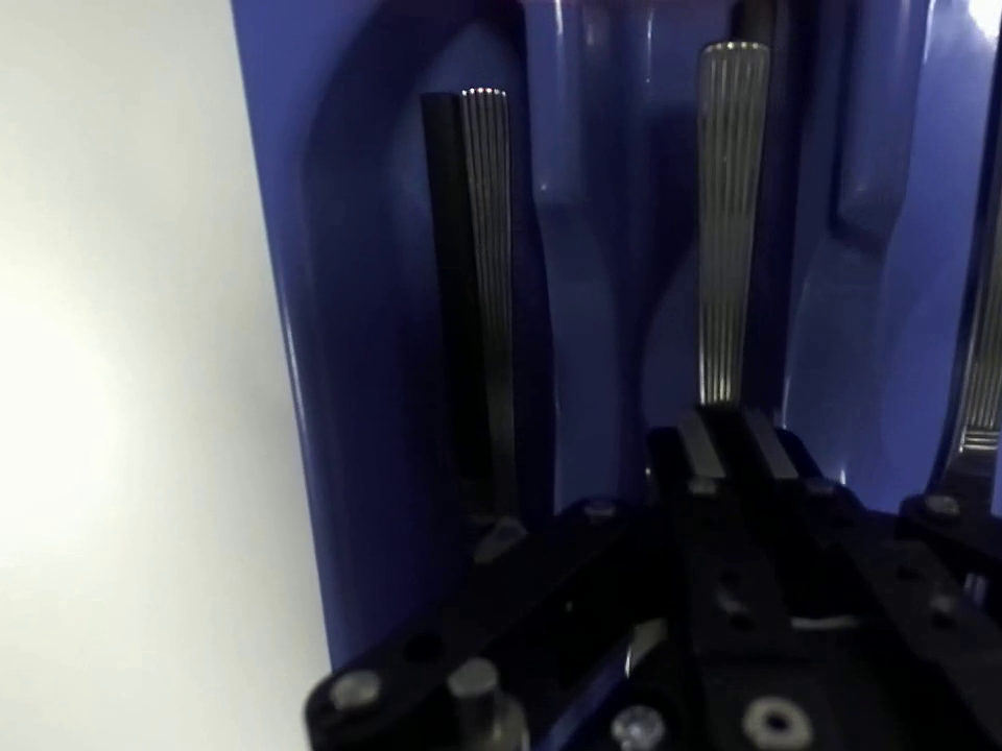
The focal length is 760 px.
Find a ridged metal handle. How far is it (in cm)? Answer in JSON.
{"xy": [734, 61], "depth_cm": 15.3}
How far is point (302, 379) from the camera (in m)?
0.198
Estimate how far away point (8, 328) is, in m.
0.266
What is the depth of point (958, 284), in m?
0.199
